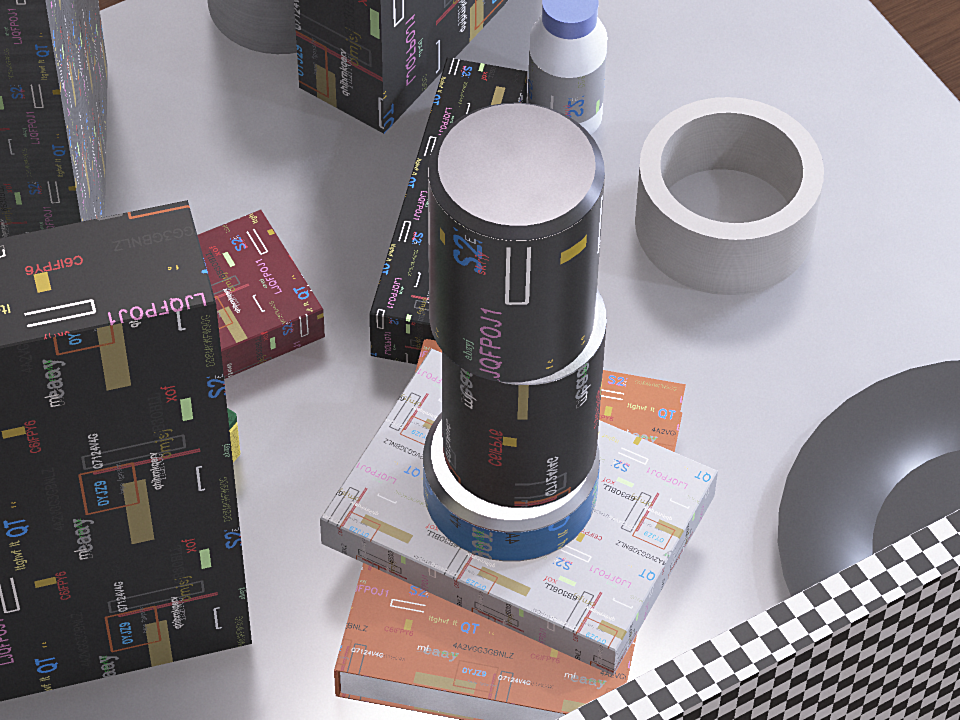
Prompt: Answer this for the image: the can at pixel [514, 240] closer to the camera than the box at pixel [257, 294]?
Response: Yes.

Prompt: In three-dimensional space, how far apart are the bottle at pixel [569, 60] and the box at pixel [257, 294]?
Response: Somewhere around 0.21 metres.

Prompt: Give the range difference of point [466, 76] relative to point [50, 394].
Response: It's 0.37 metres farther away.

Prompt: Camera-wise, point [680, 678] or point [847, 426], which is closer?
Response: Closer: point [680, 678]

